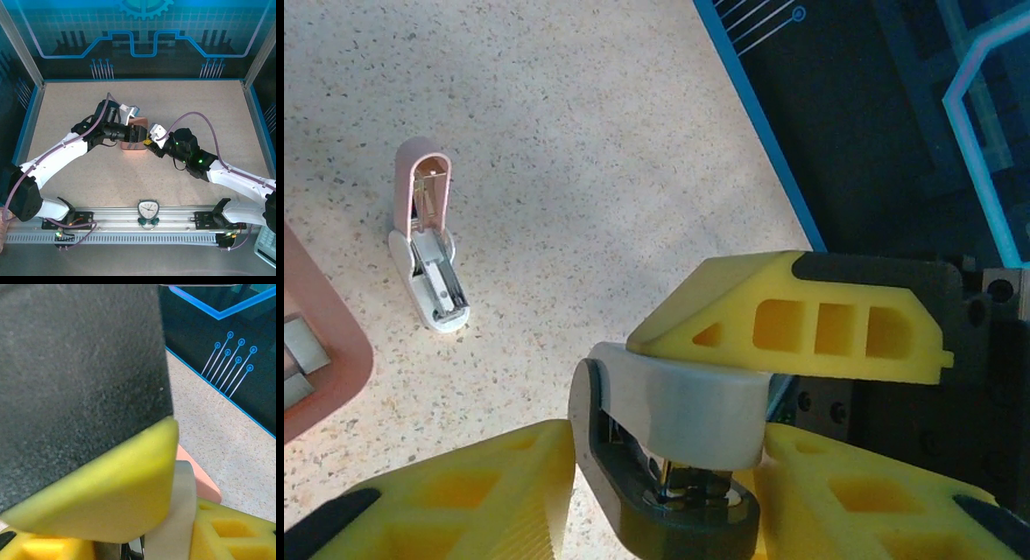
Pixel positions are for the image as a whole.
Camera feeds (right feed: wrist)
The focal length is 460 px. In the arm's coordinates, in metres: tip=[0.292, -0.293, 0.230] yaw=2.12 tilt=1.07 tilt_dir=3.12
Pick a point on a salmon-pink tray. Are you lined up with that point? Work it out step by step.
Salmon-pink tray: at (330, 348)
Going straight down, the gripper lands at: (620, 446)
Error right in the picture ≈ -0.034 m
Error up in the picture ≈ 0.046 m
Picture right, in the arm's axes = (cos(yaw), sin(yaw)) = (cos(2.12), sin(2.12)) = (-0.522, 0.853)
Picture up, in the arm's axes = (-sin(yaw), cos(yaw)) = (-0.853, -0.522)
Move = error right × picture right + error up × picture up = -0.034 × (-0.522, 0.853) + 0.046 × (-0.853, -0.522) = (-0.021, -0.053) m
Target = tip + move = (0.292, -0.293) + (-0.021, -0.053) = (0.271, -0.346) m
Distance to move = √((-0.021)² + (-0.053)²) = 0.057 m
Lined up (within 0.02 m)? 0.057 ≥ 0.02, so no
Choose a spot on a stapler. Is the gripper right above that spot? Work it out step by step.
Stapler: at (425, 245)
Going straight down, the gripper lands at: (620, 446)
Error right in the picture ≈ -0.004 m
Error up in the picture ≈ 0.107 m
Picture right, in the arm's axes = (cos(yaw), sin(yaw)) = (cos(2.12), sin(2.12)) = (-0.522, 0.853)
Picture up, in the arm's axes = (-sin(yaw), cos(yaw)) = (-0.853, -0.522)
Move = error right × picture right + error up × picture up = -0.004 × (-0.522, 0.853) + 0.107 × (-0.853, -0.522) = (-0.089, -0.059) m
Target = tip + move = (0.292, -0.293) + (-0.089, -0.059) = (0.203, -0.352) m
Distance to move = √((-0.089)² + (-0.059)²) = 0.107 m
Lined up (within 0.02 m)? 0.107 ≥ 0.02, so no
